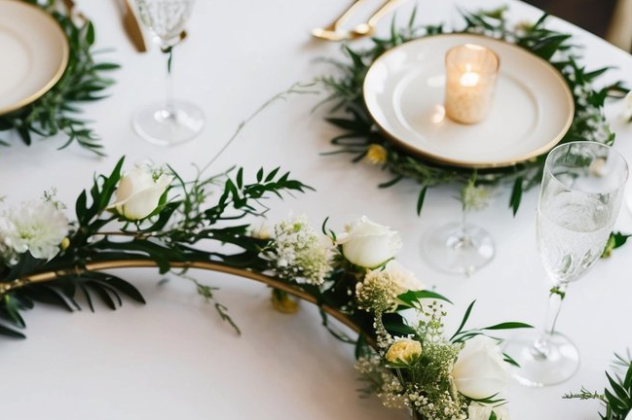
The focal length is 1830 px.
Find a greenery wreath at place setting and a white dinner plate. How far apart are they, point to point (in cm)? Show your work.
Greenery wreath at place setting: pixel (462, 177), depth ≈ 169.9 cm
White dinner plate: pixel (484, 141), depth ≈ 171.5 cm
Gap across the image ≈ 4.1 cm
Depth gap = 171.5 − 169.9 = 1.6 cm
Straight-line distance = √(gap across the image² + depth gap²) = √(4.1² + 1.6²) = 4.4 cm
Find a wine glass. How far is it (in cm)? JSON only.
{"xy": [166, 0], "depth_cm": 168.3}
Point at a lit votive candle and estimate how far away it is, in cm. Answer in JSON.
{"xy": [470, 82], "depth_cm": 171.6}
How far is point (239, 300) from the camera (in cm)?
163.2
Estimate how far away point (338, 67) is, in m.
1.81
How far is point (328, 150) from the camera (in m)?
1.74
